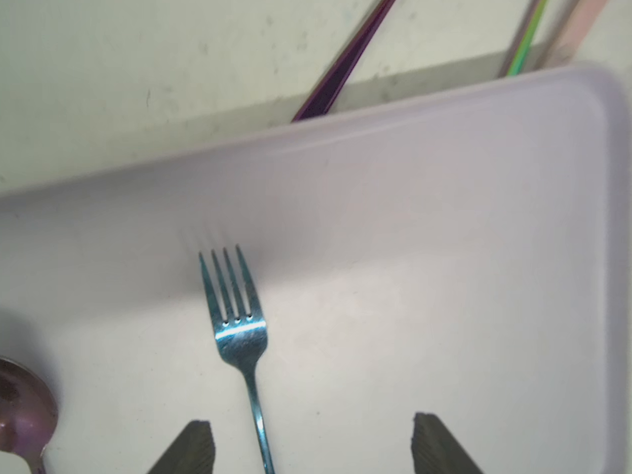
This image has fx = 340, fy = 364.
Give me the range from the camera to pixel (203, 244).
5.8 in, roughly.
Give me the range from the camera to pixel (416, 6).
6.3 in, roughly.
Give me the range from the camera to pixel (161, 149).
5.4 in, roughly.
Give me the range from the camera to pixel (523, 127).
7.2 in, roughly.
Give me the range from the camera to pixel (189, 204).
5.6 in, roughly.
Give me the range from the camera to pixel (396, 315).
7.0 in, roughly.
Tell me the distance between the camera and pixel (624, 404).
Estimated at 9.5 in.
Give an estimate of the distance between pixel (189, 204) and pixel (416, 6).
roughly 5.3 in
